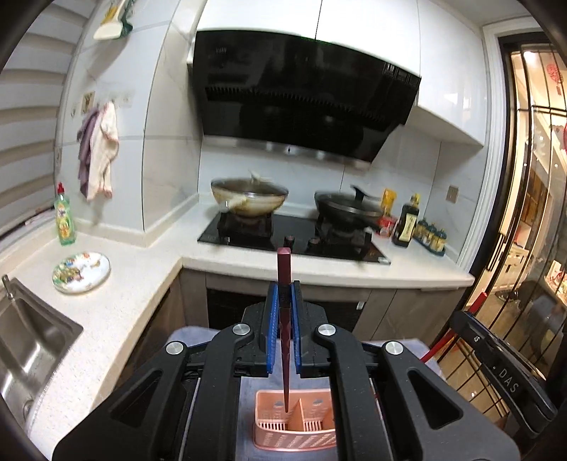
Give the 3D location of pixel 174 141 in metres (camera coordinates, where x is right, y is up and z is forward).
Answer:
(-0.427, 0.342, 0.718)

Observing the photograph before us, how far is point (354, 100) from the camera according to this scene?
0.712 m

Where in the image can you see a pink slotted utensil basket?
[294, 440]

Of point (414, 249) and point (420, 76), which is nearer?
point (420, 76)

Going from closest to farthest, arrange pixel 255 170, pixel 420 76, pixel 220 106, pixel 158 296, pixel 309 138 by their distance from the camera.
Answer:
pixel 158 296, pixel 420 76, pixel 220 106, pixel 309 138, pixel 255 170

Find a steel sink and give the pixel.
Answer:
(32, 340)

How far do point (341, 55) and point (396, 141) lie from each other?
27.40 inches

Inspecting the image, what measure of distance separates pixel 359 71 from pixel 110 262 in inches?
41.86

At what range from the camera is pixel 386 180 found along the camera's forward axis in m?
1.180

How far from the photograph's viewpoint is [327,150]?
1.036 metres

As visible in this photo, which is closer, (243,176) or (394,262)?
(394,262)

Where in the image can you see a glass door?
(532,213)

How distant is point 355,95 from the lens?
2.275ft

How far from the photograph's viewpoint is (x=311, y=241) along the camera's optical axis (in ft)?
2.650

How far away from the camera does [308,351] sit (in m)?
0.070

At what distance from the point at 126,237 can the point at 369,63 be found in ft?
3.498

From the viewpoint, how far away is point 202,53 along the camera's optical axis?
569mm

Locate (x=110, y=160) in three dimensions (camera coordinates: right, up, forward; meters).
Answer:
(-0.555, 0.222, 0.504)

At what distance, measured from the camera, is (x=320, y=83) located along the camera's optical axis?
67.4 cm

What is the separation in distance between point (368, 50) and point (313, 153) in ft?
1.934

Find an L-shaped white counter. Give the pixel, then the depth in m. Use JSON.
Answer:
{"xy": [135, 270], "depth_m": 0.505}

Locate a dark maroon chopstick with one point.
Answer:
(284, 266)

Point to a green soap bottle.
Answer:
(65, 220)
